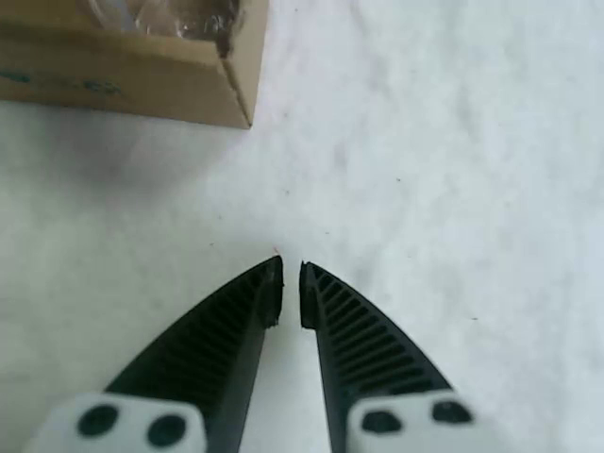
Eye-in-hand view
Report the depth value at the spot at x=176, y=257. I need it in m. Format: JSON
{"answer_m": 0.145}
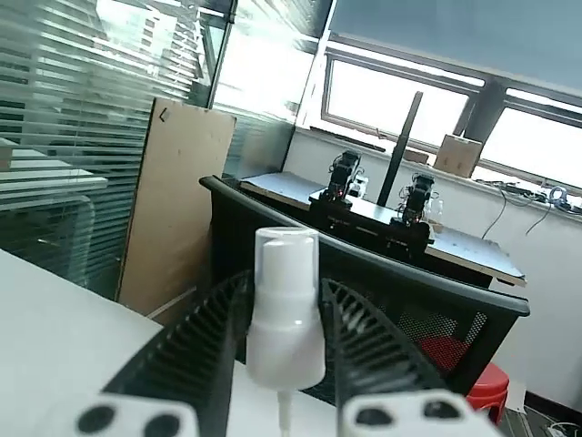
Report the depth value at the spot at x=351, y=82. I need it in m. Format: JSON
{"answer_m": 2.203}
